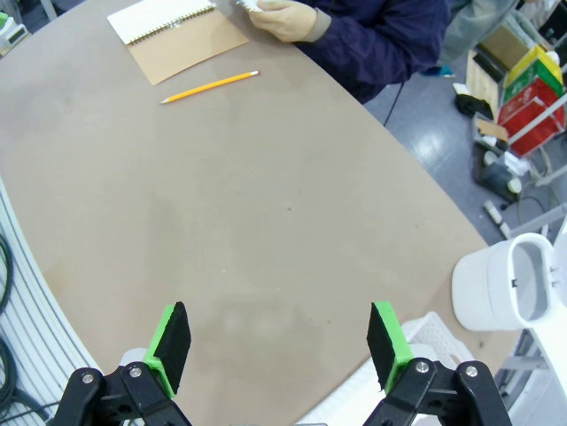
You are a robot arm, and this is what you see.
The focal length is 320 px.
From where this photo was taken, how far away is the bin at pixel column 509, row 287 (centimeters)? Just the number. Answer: 33.4
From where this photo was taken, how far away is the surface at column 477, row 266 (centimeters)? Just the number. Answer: 41.1
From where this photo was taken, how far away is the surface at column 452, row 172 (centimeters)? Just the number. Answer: 160.6
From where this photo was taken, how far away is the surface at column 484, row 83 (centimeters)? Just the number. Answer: 190.4
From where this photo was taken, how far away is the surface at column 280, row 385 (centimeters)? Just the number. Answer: 39.5
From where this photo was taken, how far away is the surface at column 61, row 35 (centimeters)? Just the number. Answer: 51.7
